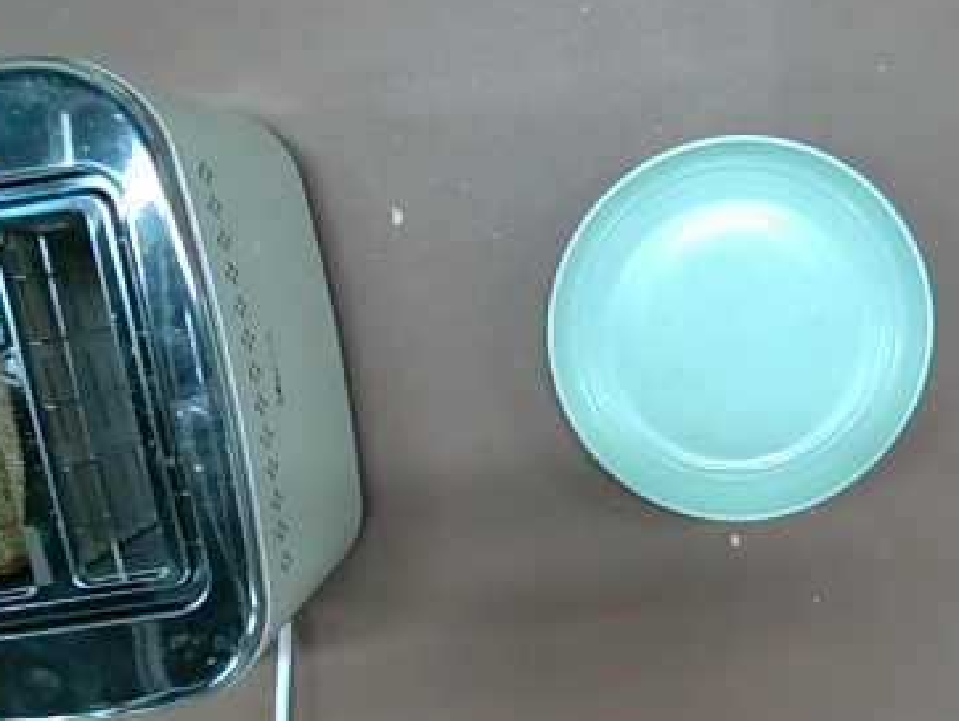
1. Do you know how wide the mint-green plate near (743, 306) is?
Something like 0.197 meters.
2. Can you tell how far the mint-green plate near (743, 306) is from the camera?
I'd say 0.542 meters.
